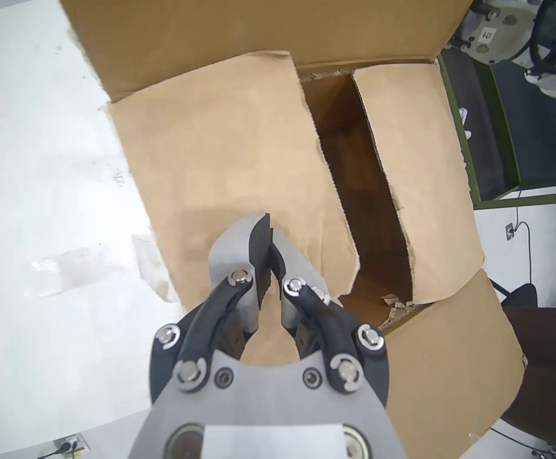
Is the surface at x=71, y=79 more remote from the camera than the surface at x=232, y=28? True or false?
true
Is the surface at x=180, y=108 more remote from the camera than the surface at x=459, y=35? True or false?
false
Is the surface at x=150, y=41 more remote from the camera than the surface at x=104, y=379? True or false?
false
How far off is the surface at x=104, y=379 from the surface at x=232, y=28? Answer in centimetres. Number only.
40.4
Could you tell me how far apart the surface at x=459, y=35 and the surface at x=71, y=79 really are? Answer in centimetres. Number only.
124.0
